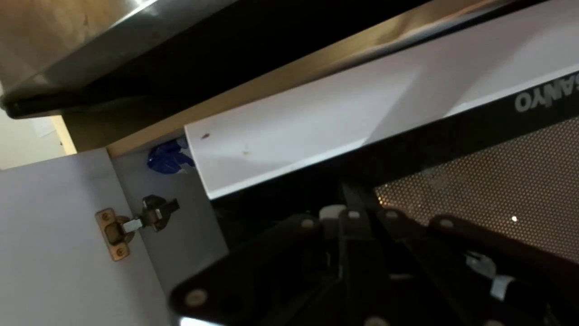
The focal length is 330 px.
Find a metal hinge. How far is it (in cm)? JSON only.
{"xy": [119, 227], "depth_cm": 39.9}
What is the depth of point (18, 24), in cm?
25.2
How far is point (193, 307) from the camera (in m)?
0.081
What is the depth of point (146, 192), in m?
0.453
